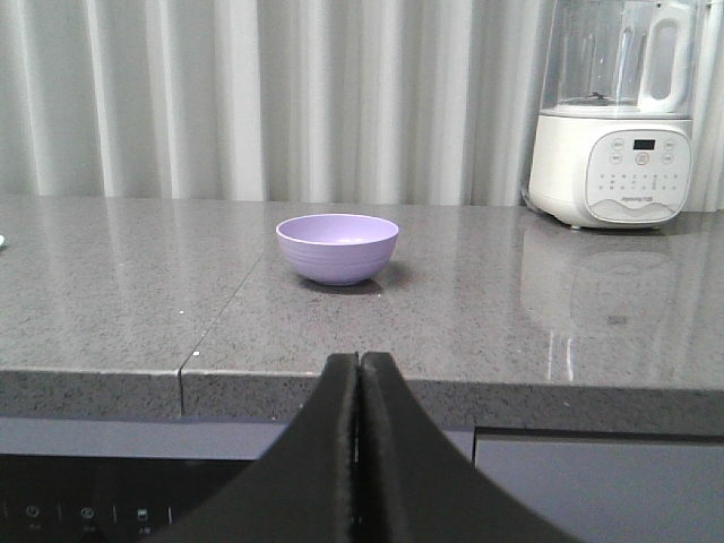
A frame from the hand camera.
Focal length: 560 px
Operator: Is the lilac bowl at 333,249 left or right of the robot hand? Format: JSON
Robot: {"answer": "left"}
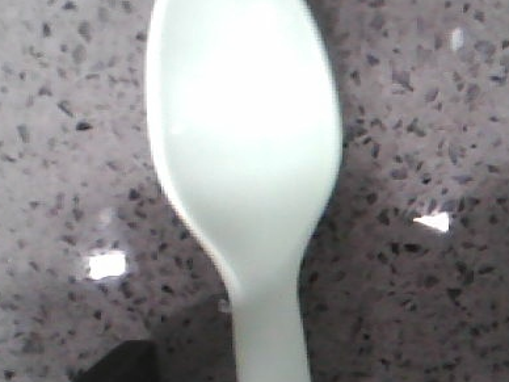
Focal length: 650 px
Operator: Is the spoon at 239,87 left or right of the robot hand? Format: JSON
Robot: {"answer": "left"}
